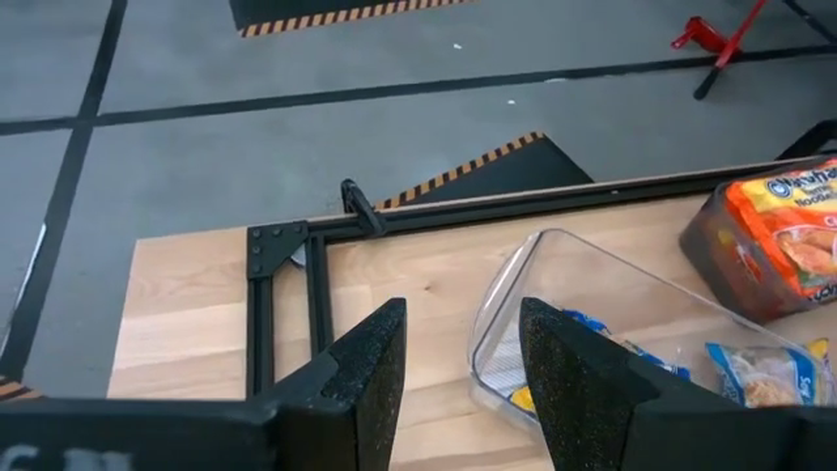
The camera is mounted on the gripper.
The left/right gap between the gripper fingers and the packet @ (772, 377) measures 0.292m to the right.
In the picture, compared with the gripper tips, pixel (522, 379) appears lower.
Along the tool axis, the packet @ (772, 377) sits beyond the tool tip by 0.205m.
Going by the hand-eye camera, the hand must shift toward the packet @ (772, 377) down.
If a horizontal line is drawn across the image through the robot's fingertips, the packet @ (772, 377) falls below it.
